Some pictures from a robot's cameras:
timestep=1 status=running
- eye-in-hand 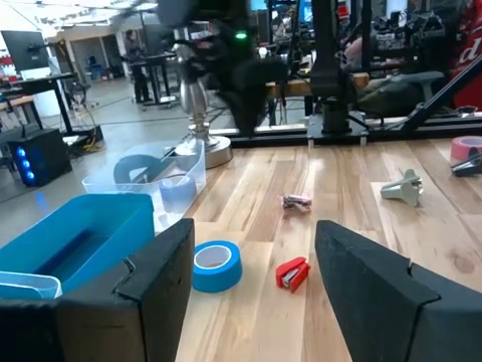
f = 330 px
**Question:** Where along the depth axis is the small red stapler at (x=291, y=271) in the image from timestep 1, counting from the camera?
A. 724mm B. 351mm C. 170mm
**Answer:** B.

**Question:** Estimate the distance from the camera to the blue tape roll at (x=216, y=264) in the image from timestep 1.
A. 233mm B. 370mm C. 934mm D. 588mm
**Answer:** B.

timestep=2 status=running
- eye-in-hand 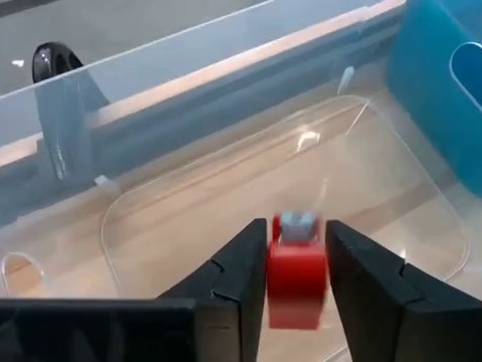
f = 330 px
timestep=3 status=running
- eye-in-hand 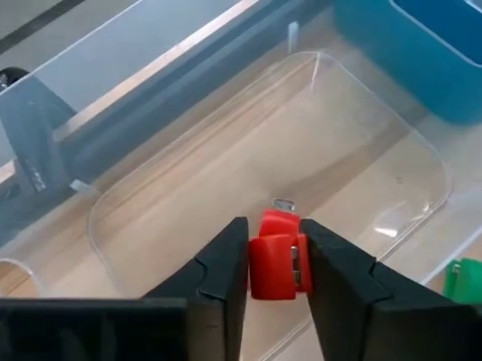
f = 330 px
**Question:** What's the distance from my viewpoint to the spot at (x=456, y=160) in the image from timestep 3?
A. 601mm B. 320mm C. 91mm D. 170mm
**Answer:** D.

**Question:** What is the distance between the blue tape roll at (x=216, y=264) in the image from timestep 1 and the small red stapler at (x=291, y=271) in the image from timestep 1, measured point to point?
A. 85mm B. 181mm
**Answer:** A.

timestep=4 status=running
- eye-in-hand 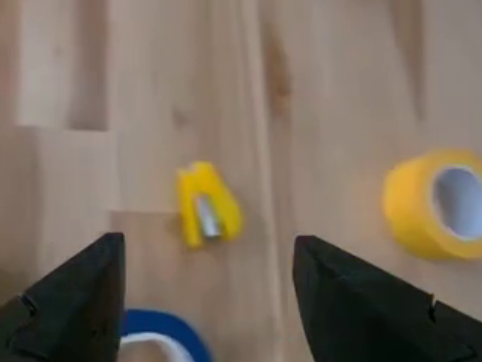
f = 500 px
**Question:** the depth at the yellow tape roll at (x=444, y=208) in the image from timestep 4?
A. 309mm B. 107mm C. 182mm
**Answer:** A.

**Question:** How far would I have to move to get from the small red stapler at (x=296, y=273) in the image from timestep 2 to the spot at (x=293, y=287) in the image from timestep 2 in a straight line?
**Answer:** 4mm

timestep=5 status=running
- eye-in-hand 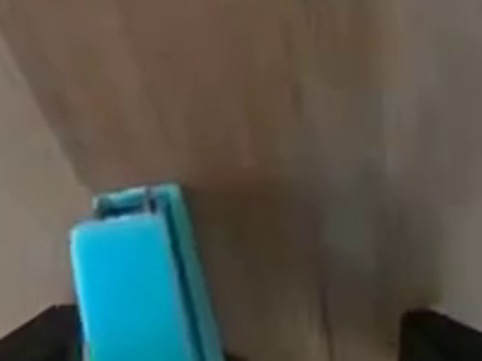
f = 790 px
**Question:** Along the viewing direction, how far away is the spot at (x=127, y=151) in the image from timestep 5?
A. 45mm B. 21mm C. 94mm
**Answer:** C.

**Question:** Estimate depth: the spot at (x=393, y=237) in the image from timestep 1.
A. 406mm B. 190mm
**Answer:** A.

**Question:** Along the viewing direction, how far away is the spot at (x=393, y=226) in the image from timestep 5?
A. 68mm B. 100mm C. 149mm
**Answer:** B.

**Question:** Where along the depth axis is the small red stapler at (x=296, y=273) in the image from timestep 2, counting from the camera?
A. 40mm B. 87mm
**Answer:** B.

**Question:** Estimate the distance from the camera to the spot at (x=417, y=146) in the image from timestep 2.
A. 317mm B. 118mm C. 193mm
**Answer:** C.

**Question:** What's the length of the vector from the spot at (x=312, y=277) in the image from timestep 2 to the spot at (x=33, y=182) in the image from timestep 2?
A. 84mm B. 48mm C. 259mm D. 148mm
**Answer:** D.

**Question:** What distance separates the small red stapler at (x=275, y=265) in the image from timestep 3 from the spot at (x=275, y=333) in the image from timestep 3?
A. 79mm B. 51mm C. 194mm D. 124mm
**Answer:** A.

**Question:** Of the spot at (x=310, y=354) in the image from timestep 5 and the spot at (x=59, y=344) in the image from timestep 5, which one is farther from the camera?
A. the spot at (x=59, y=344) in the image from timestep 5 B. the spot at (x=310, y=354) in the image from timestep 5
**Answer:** B.

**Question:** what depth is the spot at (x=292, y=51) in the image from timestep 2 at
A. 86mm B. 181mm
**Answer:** B.

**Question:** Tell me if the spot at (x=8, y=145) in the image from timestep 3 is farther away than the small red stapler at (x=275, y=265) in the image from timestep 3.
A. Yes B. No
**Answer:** A.

